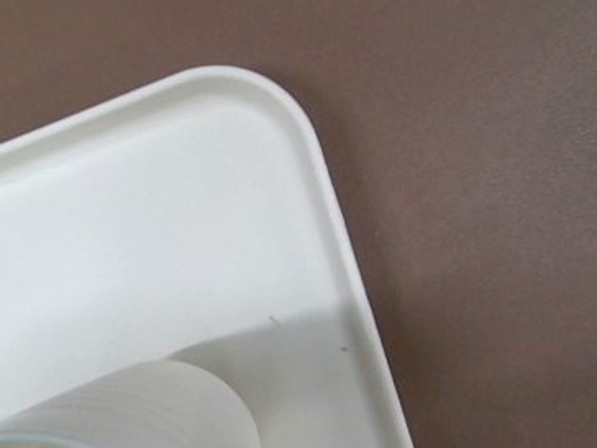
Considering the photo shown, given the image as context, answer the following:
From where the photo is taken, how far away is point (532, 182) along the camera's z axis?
19.0 cm

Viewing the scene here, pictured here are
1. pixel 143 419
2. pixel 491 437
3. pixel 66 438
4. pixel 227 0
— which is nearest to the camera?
pixel 66 438

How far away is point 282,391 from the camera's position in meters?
0.196

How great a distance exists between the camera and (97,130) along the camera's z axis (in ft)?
0.677

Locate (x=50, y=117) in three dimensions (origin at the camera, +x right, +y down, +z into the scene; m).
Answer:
(-0.083, -0.035, 0.215)

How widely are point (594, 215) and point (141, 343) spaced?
0.475 ft

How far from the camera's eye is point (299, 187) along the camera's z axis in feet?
0.650

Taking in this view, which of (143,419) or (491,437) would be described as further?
(491,437)

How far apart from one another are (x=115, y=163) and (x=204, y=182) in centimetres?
3.1

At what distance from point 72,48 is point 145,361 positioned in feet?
0.350

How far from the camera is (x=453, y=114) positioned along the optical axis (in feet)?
0.638

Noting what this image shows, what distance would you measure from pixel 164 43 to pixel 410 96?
0.265 feet

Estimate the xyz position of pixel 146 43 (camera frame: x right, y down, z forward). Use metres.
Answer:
(-0.049, -0.058, 0.211)

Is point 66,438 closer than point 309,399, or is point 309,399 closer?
point 66,438

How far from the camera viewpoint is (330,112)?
0.200 meters

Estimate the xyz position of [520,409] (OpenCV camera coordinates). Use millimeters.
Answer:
(67, 56, 186)

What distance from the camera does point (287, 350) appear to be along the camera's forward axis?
197mm

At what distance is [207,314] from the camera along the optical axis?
20.1cm

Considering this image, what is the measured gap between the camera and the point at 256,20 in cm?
20.5

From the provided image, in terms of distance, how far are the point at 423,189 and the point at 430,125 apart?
0.064 ft

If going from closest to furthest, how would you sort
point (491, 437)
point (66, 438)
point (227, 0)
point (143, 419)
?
1. point (66, 438)
2. point (143, 419)
3. point (491, 437)
4. point (227, 0)

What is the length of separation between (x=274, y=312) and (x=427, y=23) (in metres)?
0.100

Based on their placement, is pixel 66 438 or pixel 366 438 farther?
pixel 366 438
